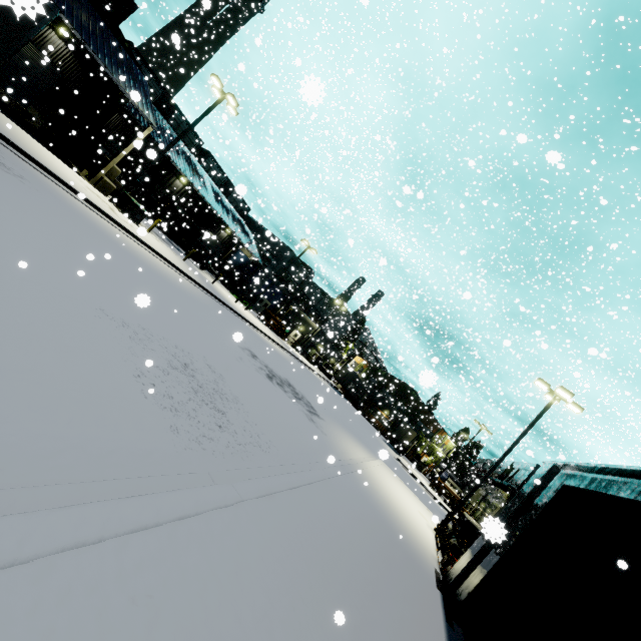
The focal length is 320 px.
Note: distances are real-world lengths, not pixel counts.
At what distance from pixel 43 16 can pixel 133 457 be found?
13.7 metres

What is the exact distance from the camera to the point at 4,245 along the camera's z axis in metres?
5.92

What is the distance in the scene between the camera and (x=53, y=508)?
101 inches

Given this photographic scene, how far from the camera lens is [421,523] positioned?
15070 millimetres

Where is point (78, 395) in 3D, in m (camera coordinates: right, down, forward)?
(-3.23, 0.99, 4.27)

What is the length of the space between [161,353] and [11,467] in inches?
197

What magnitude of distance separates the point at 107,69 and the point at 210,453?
23012 millimetres

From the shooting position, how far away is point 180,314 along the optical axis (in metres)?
12.1

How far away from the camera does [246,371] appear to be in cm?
1328

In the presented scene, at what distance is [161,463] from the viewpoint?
4500mm

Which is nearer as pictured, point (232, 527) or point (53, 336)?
point (232, 527)

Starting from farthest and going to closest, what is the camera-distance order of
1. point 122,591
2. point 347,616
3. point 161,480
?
point 347,616
point 161,480
point 122,591

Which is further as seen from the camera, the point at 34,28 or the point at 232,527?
the point at 34,28

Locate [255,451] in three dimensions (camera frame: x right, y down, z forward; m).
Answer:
(-1.50, 3.03, 7.42)

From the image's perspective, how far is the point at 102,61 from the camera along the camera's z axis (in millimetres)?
17969

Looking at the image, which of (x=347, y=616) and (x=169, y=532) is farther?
(x=347, y=616)

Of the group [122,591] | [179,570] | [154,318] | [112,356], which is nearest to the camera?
[122,591]

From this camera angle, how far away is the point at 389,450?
39.5 meters

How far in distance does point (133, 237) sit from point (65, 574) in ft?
59.1

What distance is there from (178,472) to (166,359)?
3657mm

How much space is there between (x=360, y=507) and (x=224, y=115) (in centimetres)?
1222

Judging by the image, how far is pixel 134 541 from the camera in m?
2.90

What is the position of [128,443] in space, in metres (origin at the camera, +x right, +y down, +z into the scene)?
(-2.57, 1.64, 4.29)
